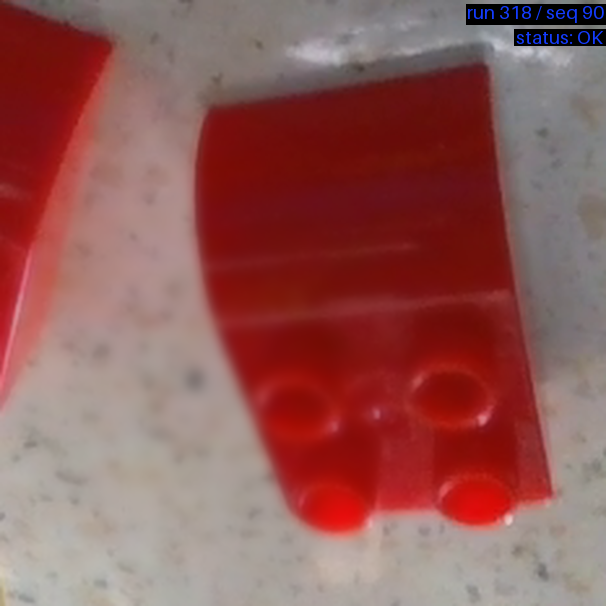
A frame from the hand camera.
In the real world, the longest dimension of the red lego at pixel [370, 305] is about 5.0 cm.
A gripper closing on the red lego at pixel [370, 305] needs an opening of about 3.1 cm.
